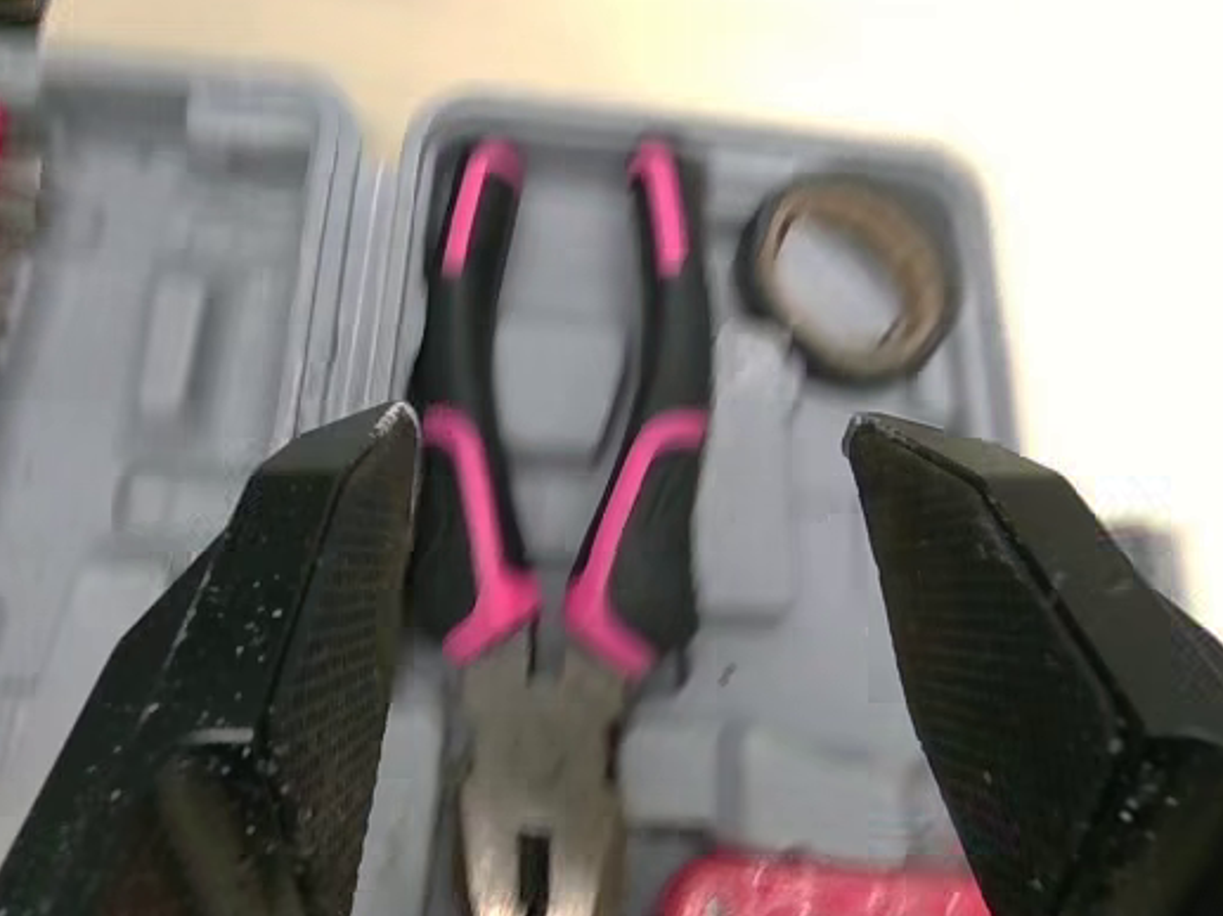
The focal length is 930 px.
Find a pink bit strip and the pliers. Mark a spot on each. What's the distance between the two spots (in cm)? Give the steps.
Pink bit strip: at (509, 600), depth ≈ 15.3 cm
Pliers: at (542, 810), depth ≈ 14.5 cm
Difference in the image plane ≈ 3.2 cm
Depth difference = 15.3 - 14.5 = 0.8 cm
Straight-line distance = sqrt(difference in the image plane^2 + depth difference^2) = sqrt(3.2^2 + 0.8^2) = 3.3 cm
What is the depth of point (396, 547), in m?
0.091
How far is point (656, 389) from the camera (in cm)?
16.7
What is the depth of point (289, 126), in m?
0.175
